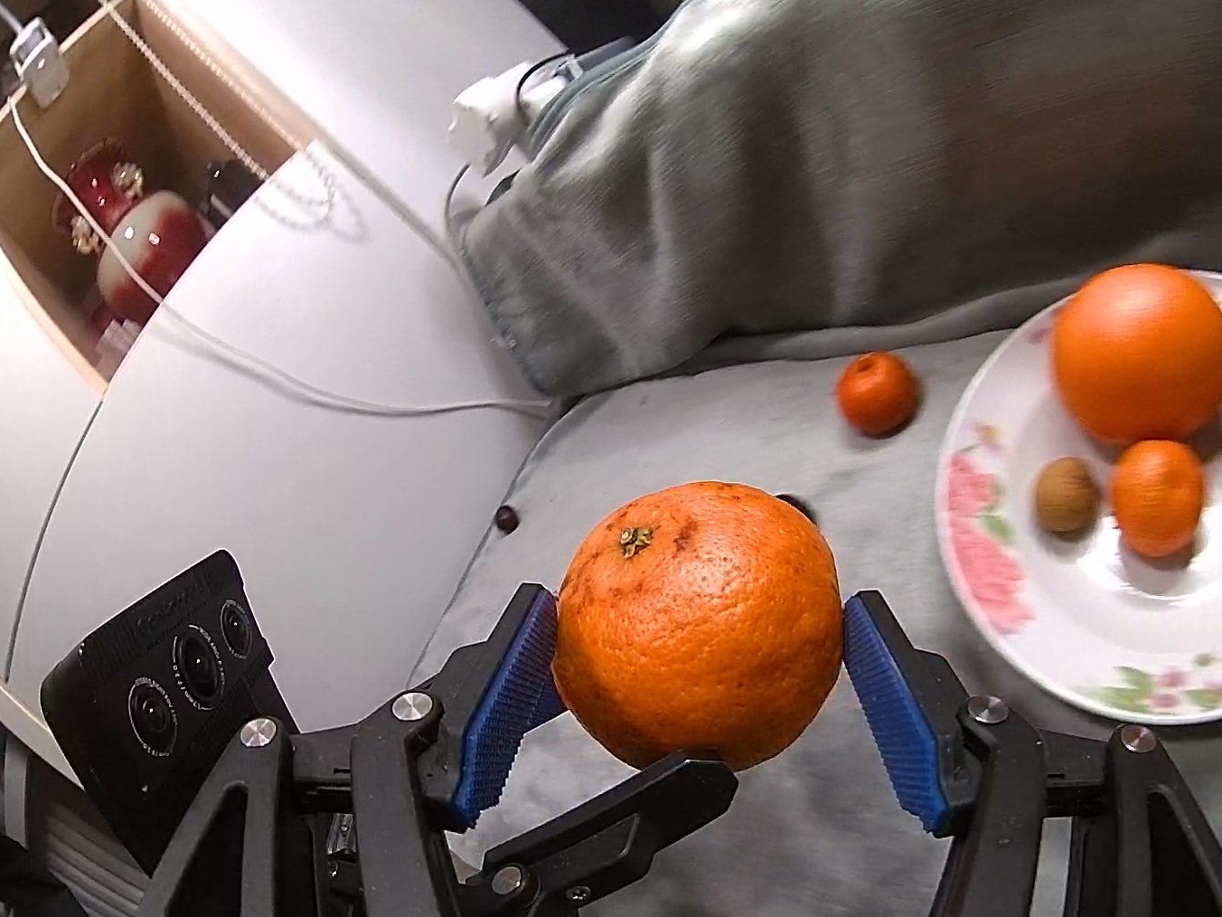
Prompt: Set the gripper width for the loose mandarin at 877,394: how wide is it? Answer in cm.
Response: My estimate is 4.1 cm.

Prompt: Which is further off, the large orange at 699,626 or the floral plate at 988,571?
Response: The floral plate lies farther out.

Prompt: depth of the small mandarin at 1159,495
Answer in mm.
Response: That's 125 mm.

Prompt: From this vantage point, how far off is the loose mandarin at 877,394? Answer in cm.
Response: 24.9 cm, roughly.

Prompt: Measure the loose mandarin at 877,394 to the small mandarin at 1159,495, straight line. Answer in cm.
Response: The distance is about 14.2 cm.

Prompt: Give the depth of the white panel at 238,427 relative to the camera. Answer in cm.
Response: Roughly 35.0 cm.

